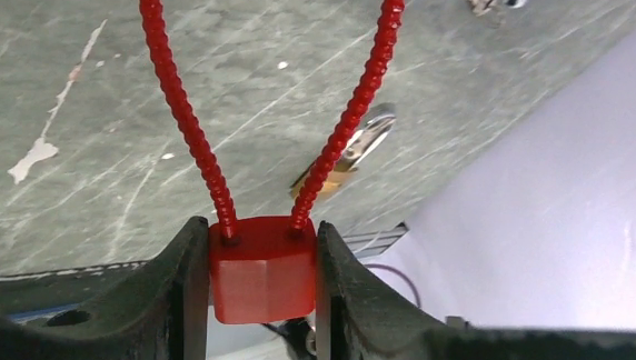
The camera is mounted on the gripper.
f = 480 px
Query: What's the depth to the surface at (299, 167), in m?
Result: 0.425
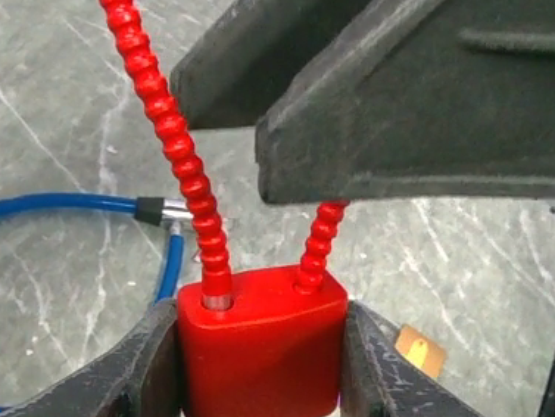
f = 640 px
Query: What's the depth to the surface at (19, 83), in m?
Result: 0.590
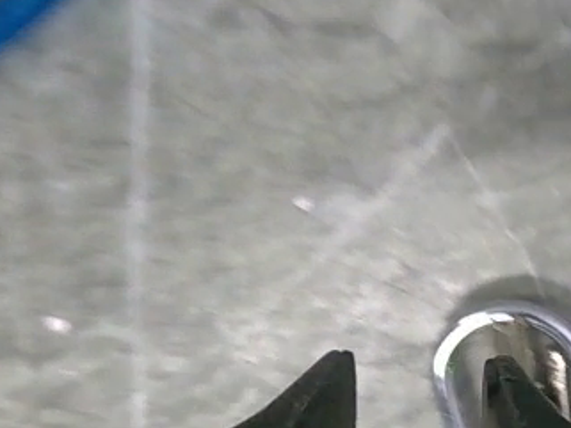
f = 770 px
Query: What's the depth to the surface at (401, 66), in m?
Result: 0.194
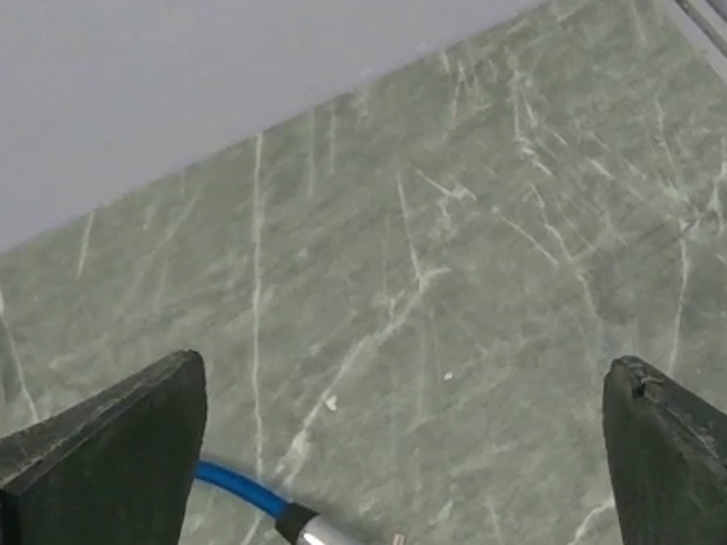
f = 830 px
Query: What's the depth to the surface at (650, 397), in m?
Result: 0.114
